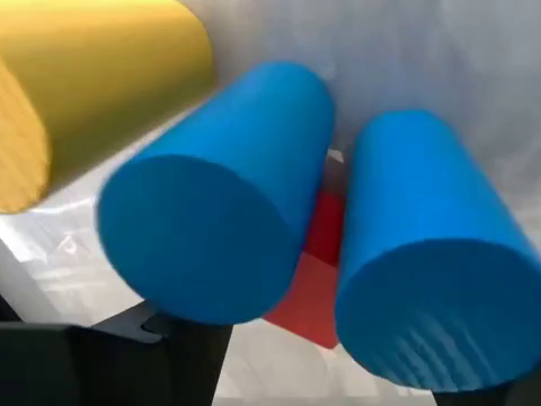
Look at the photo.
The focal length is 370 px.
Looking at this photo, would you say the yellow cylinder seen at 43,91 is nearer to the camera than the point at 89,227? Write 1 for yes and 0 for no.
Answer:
1
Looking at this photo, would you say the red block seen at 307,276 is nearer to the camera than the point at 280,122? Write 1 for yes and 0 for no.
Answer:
0
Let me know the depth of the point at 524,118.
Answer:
8.6 centimeters
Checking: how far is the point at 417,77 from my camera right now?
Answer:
8.7 centimeters
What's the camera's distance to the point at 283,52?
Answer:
9.2 centimeters
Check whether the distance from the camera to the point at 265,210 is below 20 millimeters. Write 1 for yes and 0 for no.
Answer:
0
